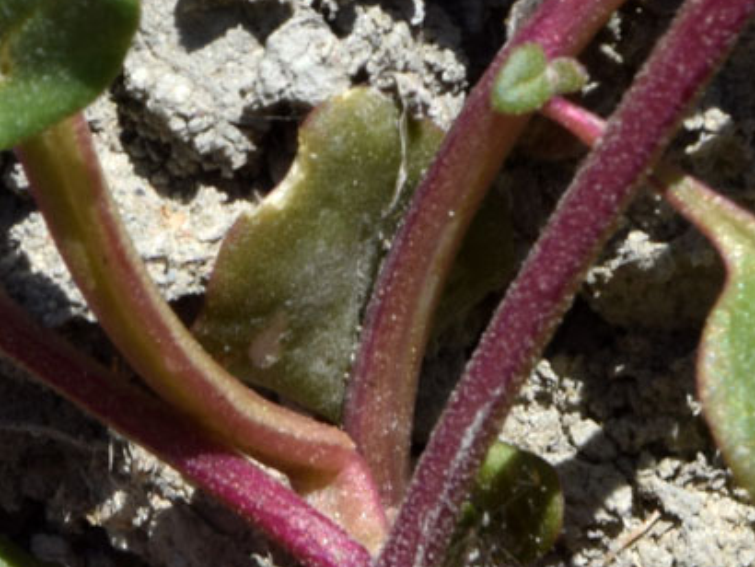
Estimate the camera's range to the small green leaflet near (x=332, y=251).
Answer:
Somewhere near 0.146 metres.
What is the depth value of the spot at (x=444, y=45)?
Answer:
Around 0.157 metres.
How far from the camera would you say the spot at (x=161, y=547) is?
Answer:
Roughly 0.157 metres from the viewpoint.
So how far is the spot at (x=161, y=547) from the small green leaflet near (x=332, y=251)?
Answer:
Roughly 0.019 metres in a straight line.
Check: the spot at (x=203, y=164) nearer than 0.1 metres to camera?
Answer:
No
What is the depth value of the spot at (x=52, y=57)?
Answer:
About 0.130 metres from the camera.
